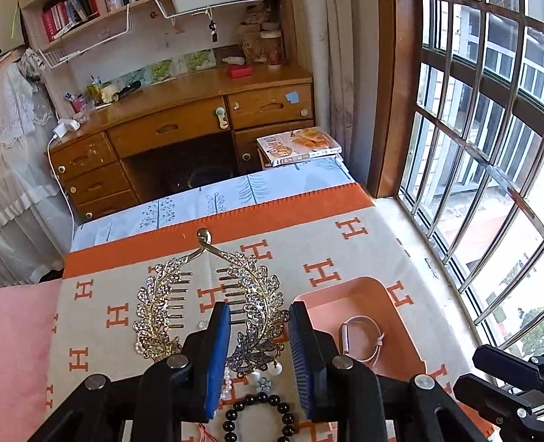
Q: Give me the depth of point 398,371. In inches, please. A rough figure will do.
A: 11 in
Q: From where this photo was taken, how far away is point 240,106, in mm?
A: 976 mm
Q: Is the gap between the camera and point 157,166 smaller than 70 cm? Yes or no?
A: No
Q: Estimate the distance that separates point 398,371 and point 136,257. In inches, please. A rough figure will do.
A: 19 in
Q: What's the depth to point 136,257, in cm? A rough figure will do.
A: 48 cm
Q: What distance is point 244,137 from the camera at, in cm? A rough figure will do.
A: 107 cm
